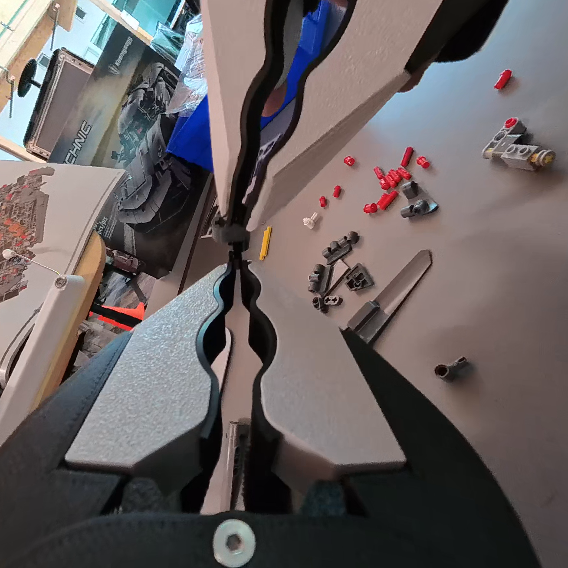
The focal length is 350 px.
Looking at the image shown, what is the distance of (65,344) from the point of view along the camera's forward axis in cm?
28.9

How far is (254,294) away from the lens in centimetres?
11.4

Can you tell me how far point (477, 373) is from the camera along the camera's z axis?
186 mm

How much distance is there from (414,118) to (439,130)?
0.03 m

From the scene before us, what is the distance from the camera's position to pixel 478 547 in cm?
5.5

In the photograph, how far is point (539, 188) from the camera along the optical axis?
0.21 meters

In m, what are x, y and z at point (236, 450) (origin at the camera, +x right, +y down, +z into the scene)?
(-0.042, 0.139, 0.278)

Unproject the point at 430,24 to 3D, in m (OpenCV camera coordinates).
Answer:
(0.033, -0.061, 0.093)

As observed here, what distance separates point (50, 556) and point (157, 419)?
0.03m

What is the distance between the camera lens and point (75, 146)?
1.834 ft

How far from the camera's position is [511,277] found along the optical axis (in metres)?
0.20

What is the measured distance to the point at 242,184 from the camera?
0.12 metres

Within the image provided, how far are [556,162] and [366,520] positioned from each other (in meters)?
0.22

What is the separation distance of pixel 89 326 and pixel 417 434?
341mm

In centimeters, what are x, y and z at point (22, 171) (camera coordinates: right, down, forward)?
(-31.5, -13.3, 38.3)

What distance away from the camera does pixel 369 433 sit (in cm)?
7.0
